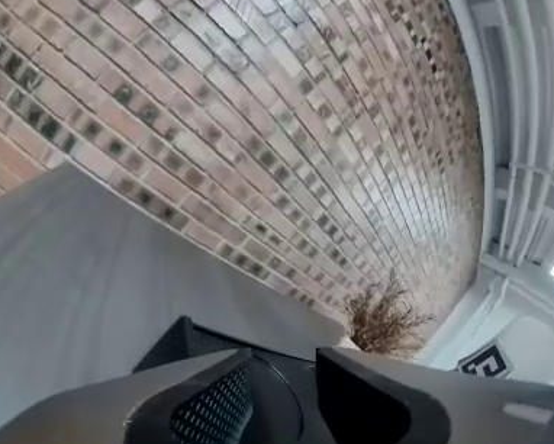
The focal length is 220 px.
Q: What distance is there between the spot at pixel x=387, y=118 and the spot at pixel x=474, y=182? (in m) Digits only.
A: 1.231
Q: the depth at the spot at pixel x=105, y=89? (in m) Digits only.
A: 0.395
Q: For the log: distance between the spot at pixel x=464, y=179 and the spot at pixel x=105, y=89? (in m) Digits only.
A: 1.885
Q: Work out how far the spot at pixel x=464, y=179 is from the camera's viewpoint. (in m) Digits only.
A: 1.228
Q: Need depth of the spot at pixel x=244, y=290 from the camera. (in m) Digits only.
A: 0.495
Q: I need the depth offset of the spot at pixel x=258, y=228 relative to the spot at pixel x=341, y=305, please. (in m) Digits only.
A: -0.388
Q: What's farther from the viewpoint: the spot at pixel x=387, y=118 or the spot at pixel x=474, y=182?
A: spot at pixel x=474, y=182
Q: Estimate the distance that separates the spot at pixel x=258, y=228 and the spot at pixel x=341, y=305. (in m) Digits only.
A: 0.703
